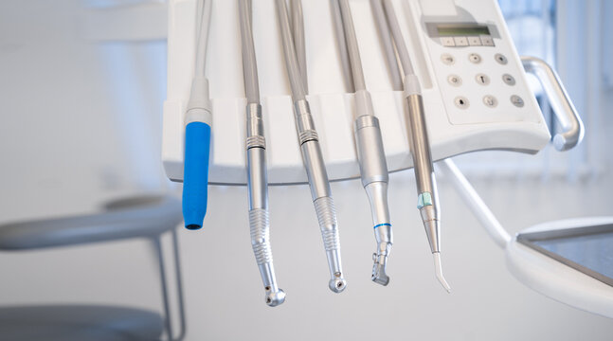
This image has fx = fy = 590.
Decide: the stainless steel handpiece at (423, 171) or the control panel at (477, 69), larger in actual size. Use a full sentence.
Comparing the stainless steel handpiece at (423, 171) with the control panel at (477, 69) by longest dimension, the larger is the stainless steel handpiece.
Give me the width of the knurled metal grip at (260, 235), please. Use a full sentence.
Width-wise, the knurled metal grip at (260, 235) comes in at 0.5 inches.
Determine whether the stainless steel handpiece at (423, 171) or the chrome handle at (557, 103) is closer to the camera. Use a full sentence.
Of the stainless steel handpiece at (423, 171) and the chrome handle at (557, 103), the one in front from the camera's view is the stainless steel handpiece.
Between the syringe nozzle at (440, 272) and the blue rubber grip at (195, 173), which object is physically bigger? Use a full sentence.
Going by longest dimension, the larger of the blue rubber grip at (195, 173) and the syringe nozzle at (440, 272) is the blue rubber grip.
How wide is the control panel at (477, 69), so I know how far to open the claw? Tell me briefly.
The control panel at (477, 69) measures 3.3 inches across.
Which of the control panel at (477, 69) and the syringe nozzle at (440, 272) is at the front, depth-wise? Use a full sentence.
In the comparison between the control panel at (477, 69) and the syringe nozzle at (440, 272), the closer to the camera is the syringe nozzle.
How much does the knurled metal grip at (260, 235) measure along its longest side? Use a full sentence.
The physical length of the knurled metal grip at (260, 235) comes to roughly 1.5 inches.
